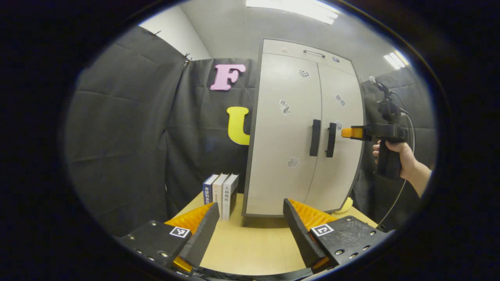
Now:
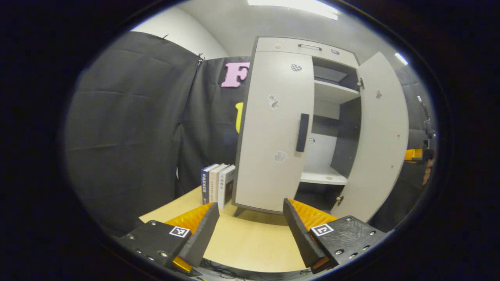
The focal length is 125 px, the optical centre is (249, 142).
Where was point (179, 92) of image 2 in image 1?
[165, 95]
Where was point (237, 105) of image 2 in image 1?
[229, 110]
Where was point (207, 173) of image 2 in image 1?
[210, 186]
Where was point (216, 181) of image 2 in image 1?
[220, 194]
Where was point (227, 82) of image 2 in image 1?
[216, 85]
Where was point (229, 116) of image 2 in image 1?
[220, 121]
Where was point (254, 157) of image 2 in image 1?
[267, 165]
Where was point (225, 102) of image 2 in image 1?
[215, 107]
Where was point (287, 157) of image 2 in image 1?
[300, 162]
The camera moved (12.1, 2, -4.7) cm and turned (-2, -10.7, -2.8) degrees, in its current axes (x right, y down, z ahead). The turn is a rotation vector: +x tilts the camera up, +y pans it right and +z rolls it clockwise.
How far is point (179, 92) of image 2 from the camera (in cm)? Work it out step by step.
In image 1: (165, 95)
Lens distortion: too large to triangulate
Estimated depth ≈ 90.1 cm
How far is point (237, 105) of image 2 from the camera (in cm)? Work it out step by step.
In image 1: (229, 110)
Lens distortion: too large to triangulate
Estimated depth ≈ 90.2 cm
